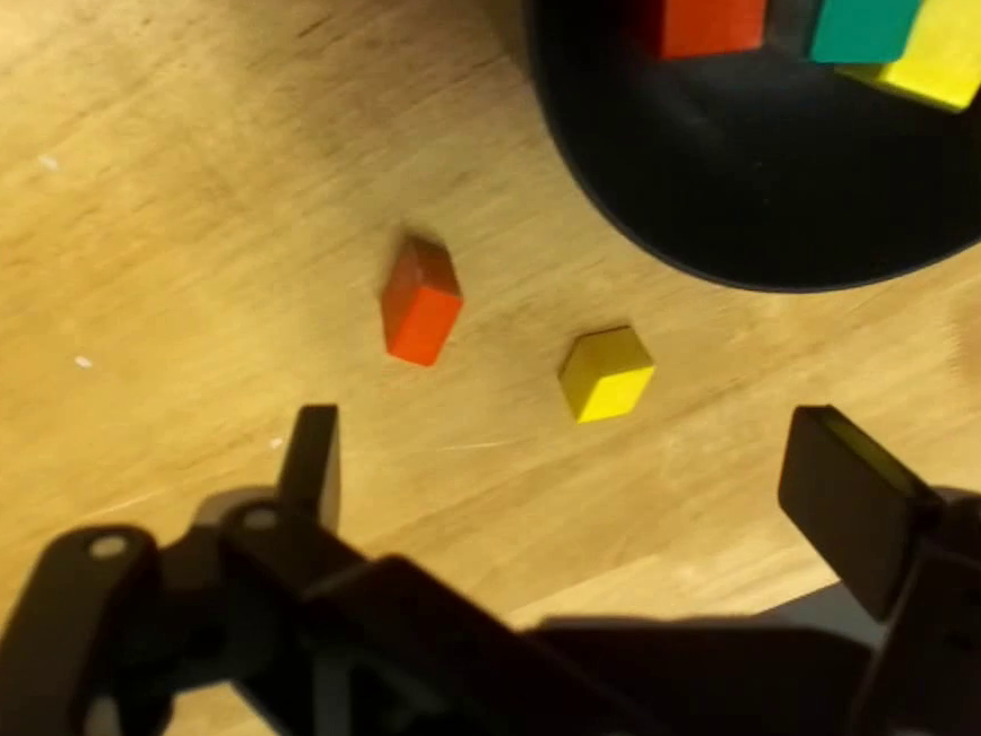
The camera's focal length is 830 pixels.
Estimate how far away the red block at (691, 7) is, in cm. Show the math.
True size ~ 3.1 cm
Edges: (640, 7), (765, 7)
Size in the image = 765 - 640 = 125 px
Distance from the camera = focal length * true size / size in the image = 830 * 3.1 / 125 = 20.6 cm
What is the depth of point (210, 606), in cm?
11.1
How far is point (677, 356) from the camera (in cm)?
32.1
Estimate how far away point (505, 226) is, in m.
0.283
